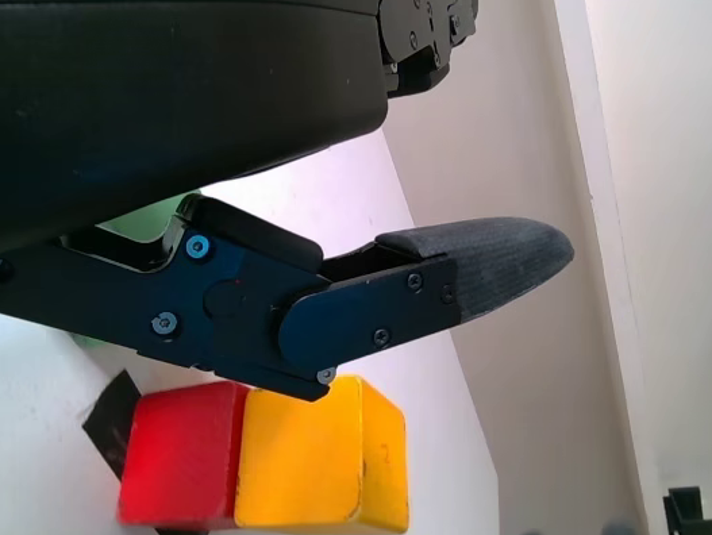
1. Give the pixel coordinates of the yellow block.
x=315, y=457
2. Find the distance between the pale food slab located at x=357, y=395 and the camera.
I can't spot any pale food slab.
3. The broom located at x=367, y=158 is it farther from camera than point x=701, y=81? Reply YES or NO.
I'd need a view that shows the broom, and this one doesn't.
